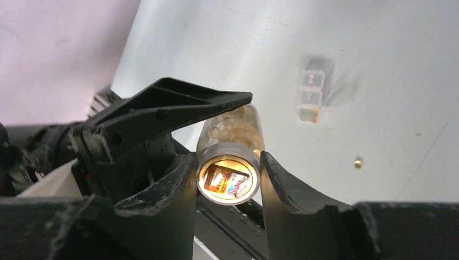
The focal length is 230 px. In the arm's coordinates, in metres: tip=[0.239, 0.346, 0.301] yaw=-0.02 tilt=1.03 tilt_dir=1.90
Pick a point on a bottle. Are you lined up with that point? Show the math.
Bottle: pixel (230, 147)
Spot straight below the gripper: (314, 147)
Gap right in the picture ≈ 0.004 m
Gap up in the picture ≈ 0.007 m
Picture right, in the arm's axes = (cos(yaw), sin(yaw)) = (cos(-0.02), sin(-0.02)) = (1.000, -0.020)
Picture up, in the arm's axes = (-sin(yaw), cos(yaw)) = (0.020, 1.000)
Move = gap right * picture right + gap up * picture up = 0.004 * (1.000, -0.020) + 0.007 * (0.020, 1.000) = (0.004, 0.007) m
New position = tip + move = (0.239, 0.346) + (0.004, 0.007) = (0.243, 0.353) m
Distance to move = sqrt(0.004^2 + 0.007^2) = 0.008 m
Lined up (within 0.02 m)? 0.008 < 0.02, so yes
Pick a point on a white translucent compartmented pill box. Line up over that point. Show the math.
White translucent compartmented pill box: pixel (309, 93)
Spot straight below the gripper: (314, 147)
Gap right in the picture ≈ -0.005 m
Gap up in the picture ≈ 0.092 m
Picture right, in the arm's axes = (cos(yaw), sin(yaw)) = (cos(-0.02), sin(-0.02)) = (1.000, -0.020)
Picture up, in the arm's axes = (-sin(yaw), cos(yaw)) = (0.020, 1.000)
Move = gap right * picture right + gap up * picture up = -0.005 * (1.000, -0.020) + 0.092 * (0.020, 1.000) = (-0.003, 0.092) m
New position = tip + move = (0.239, 0.346) + (-0.003, 0.092) = (0.236, 0.438) m
Distance to move = sqrt((-0.003)^2 + 0.092^2) = 0.092 m
Lined up already (within 0.02 m)? 0.092 >= 0.02, so no
